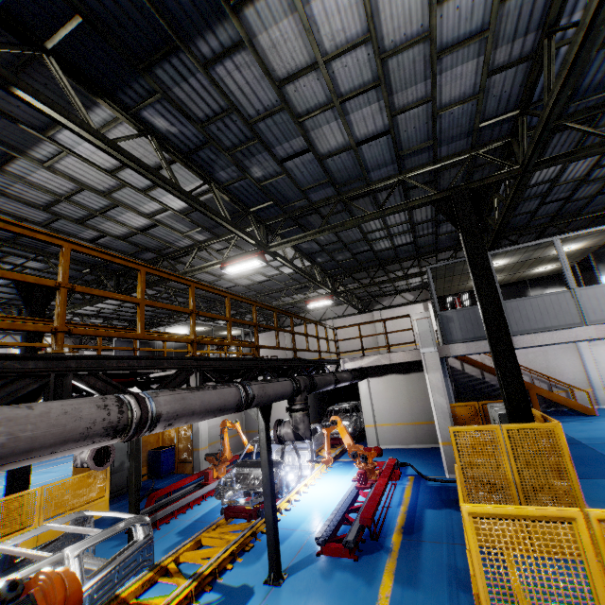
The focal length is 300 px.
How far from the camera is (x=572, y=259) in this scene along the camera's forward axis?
12578mm

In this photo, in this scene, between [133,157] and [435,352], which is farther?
[435,352]

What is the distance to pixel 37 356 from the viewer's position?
297 cm

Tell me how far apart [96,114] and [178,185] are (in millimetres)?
1875

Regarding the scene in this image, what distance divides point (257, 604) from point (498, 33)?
10.9 m

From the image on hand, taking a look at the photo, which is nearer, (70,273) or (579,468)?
(579,468)

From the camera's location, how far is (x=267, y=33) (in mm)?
4969

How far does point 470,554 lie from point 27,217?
12.5m

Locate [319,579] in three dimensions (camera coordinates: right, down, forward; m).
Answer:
(0.33, 5.17, 5.66)

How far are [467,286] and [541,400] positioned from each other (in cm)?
1000

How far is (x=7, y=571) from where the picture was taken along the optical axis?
450 centimetres

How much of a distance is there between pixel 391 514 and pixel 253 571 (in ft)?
12.1

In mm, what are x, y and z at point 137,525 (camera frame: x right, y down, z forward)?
(-2582, 3484, 4734)

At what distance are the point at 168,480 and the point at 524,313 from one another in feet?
50.6

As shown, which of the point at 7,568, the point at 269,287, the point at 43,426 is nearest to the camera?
the point at 43,426

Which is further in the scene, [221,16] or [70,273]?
[70,273]

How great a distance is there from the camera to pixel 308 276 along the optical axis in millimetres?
13789

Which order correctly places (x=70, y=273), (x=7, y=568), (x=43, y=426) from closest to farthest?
(x=43, y=426), (x=7, y=568), (x=70, y=273)

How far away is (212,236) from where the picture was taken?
37.5 feet

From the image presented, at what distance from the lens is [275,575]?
5.73 meters

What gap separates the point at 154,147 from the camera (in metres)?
6.57

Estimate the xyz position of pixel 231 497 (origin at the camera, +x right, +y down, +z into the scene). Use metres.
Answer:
(-2.00, 5.46, 8.46)

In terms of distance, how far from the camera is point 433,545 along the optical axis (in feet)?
20.5
